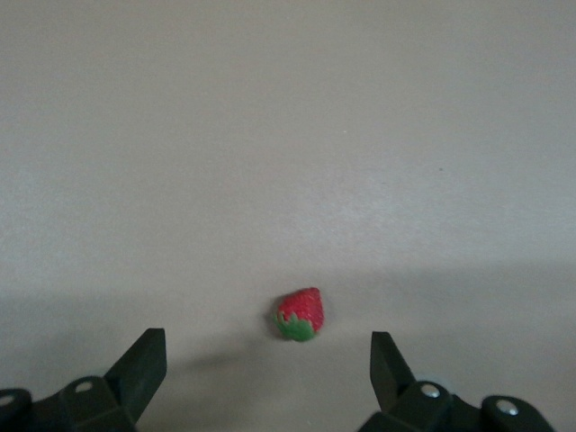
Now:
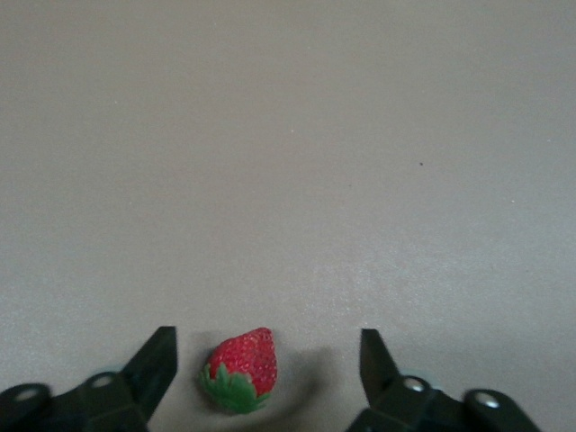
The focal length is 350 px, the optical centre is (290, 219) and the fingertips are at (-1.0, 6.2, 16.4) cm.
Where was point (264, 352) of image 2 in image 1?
[317, 305]
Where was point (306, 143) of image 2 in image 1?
[354, 143]
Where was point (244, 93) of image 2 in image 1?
[308, 92]
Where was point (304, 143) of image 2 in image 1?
[353, 143]
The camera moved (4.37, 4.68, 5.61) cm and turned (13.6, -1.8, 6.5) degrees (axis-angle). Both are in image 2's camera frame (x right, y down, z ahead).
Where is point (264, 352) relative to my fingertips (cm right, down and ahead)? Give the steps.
Match in image 1: (317, 305)
Lens distortion: small
Corrected for the turn = (317, 305) rotated by (-13.6, 1.8, -6.5) degrees = (347, 396)
Shift in x = 347 - 264 = 83 px
Pixels from centre = 347 - 290 = 57 px
Depth = (focal length * move right - pixels from centre * move ahead) / shift = (350 * 4.37 - 57 * 5.61) / 83 = (1529.5 - 319.77) / 83 = 1209.73 / 83 = 14.6 cm
Right of the camera = (x - centre x) * depth / focal length = (264 - 290) * 14.6 / 350 = -1.1 cm
Down from the camera = (y - centre y) * depth / focal length = (352 - 219) * 14.6 / 350 = 5.5 cm
Offset = (right, down, depth) - fingertips = (-1.1, 5.5, 14.6) - (-1.0, 6.2, 16.4) = (-0.1, -0.7, -1.8) cm
Between the fingers? yes
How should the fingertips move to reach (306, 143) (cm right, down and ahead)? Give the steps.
Match in image 1: (354, 143)
Lens distortion: small
Corrected for the turn = (354, 143) rotated by (-13.6, 1.8, -6.5) degrees = (360, 220)
Shift in y = 220 - 143 = 77 px
Pixels from centre = 220 - 219 = 1 px
Depth = (focal length * move down - pixels from centre * move ahead) / shift = (350 * 4.68 - 1 * 5.61) / 77 = (1638 - 5.61) / 77 = 1632.39 / 77 = 21.2 cm
Right of the camera = (x - centre x) * depth / focal length = (306 - 290) * 21.2 / 350 = 1.0 cm
Down from the camera = (y - centre y) * depth / focal length = (143 - 219) * 21.2 / 350 = -4.6 cm
Offset = (right, down, depth) - fingertips = (1.0, -4.6, 21.2) - (-1.0, 6.2, 16.4) = (2.0, -10.8, 4.8) cm
Between the fingers? no
